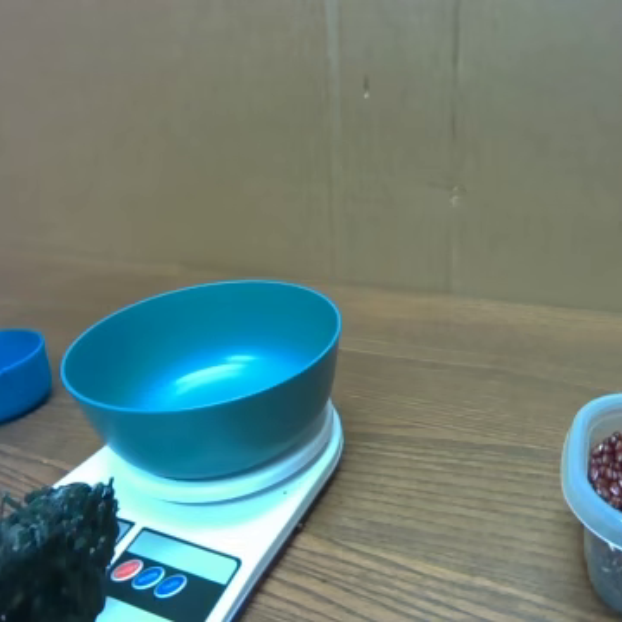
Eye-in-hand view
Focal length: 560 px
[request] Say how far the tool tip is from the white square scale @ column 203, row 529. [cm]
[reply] 25.7
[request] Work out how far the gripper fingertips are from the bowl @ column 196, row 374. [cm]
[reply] 35.6
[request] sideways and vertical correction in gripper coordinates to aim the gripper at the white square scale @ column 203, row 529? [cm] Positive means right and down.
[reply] [-10.7, 17.0]
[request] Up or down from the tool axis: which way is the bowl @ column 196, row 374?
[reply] down
